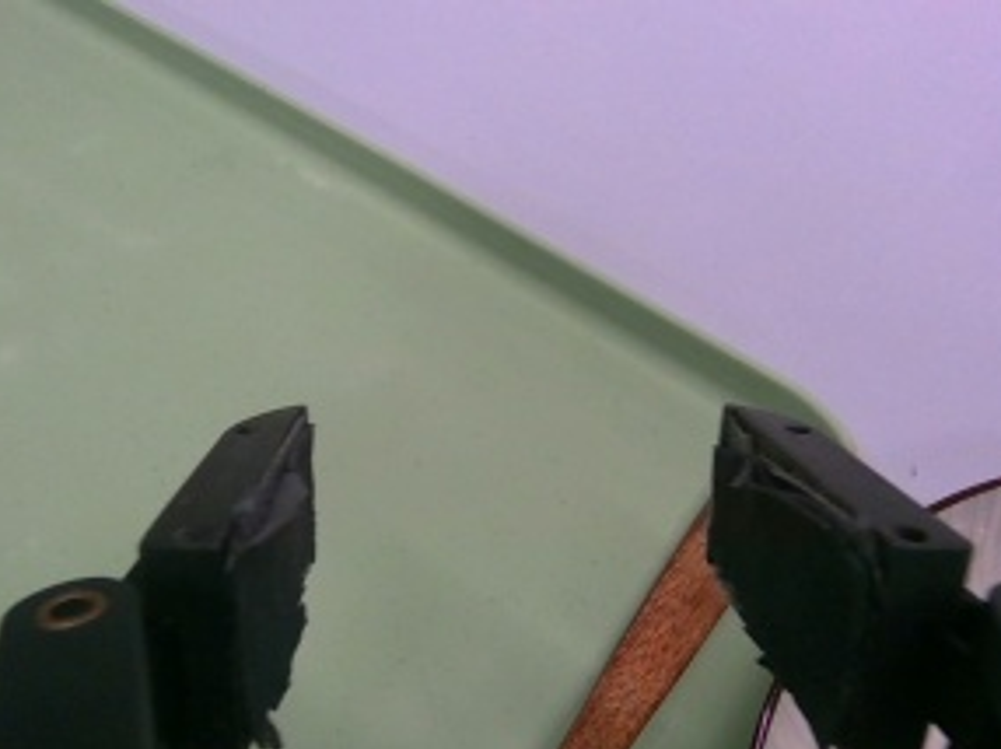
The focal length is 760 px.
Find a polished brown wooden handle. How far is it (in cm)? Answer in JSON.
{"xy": [680, 610], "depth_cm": 16.3}
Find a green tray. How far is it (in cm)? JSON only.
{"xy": [61, 257], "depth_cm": 21.9}
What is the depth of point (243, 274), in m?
0.215
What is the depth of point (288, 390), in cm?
19.6
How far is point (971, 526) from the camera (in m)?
0.151
